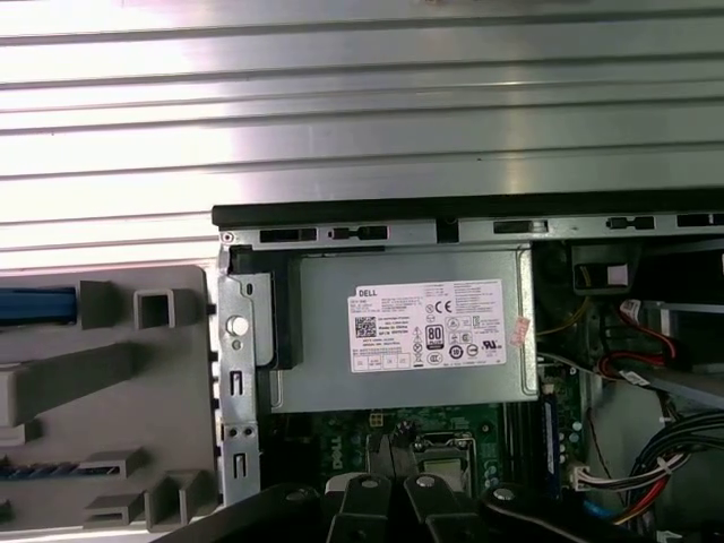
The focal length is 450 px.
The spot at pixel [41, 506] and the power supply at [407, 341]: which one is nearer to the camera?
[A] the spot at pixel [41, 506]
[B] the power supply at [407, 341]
[B]
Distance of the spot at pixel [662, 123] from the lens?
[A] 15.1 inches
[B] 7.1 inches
[A]
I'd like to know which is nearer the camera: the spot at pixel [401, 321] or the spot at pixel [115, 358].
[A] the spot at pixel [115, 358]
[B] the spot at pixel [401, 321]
[B]
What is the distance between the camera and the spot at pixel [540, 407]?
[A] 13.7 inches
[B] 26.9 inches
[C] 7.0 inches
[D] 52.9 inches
[A]
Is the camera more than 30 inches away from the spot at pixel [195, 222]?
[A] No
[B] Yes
[A]
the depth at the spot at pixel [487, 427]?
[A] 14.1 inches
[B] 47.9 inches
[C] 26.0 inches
[A]
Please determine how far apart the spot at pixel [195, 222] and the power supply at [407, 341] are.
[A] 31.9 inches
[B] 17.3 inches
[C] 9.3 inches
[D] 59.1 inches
[C]
